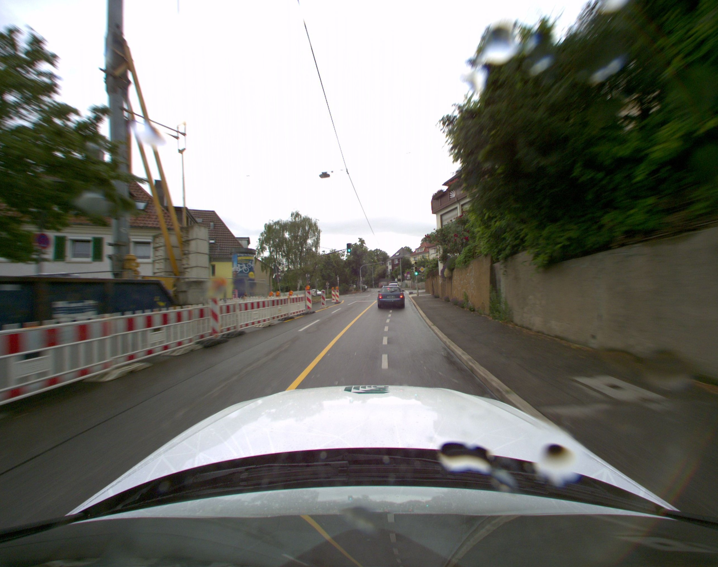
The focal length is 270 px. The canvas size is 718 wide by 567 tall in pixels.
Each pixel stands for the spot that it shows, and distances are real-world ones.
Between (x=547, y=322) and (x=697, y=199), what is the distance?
3.66 metres

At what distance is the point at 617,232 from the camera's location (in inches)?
194

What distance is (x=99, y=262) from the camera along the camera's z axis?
16.6 meters

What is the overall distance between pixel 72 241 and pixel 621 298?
24.6m

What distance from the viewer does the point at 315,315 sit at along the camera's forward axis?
1557 centimetres

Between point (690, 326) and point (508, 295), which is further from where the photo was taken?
point (508, 295)

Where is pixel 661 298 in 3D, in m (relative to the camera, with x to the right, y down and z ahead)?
(4.37, 0.22, 3.87)

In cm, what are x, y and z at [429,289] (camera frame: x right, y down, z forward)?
(790, 74, 3047)

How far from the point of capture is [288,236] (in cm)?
3534

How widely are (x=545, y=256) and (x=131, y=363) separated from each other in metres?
9.05

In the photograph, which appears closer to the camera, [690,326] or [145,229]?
[690,326]

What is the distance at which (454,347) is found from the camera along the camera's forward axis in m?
6.06

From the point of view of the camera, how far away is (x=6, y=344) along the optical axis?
3506 millimetres

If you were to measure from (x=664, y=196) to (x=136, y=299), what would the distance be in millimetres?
9846

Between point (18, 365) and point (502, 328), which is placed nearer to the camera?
point (18, 365)

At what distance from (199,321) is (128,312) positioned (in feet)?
6.89

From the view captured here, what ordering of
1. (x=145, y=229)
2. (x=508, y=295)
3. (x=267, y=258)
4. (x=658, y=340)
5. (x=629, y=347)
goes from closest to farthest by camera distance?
(x=658, y=340) < (x=629, y=347) < (x=508, y=295) < (x=145, y=229) < (x=267, y=258)

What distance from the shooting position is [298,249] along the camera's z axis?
3545cm

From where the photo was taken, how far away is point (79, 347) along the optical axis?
4.32 m

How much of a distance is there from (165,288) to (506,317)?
9.79 meters

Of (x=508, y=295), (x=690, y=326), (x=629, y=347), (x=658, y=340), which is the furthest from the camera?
(x=508, y=295)

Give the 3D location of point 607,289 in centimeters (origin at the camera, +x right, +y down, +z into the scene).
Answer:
(449, 10, 485)

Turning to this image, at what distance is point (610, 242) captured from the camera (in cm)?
499
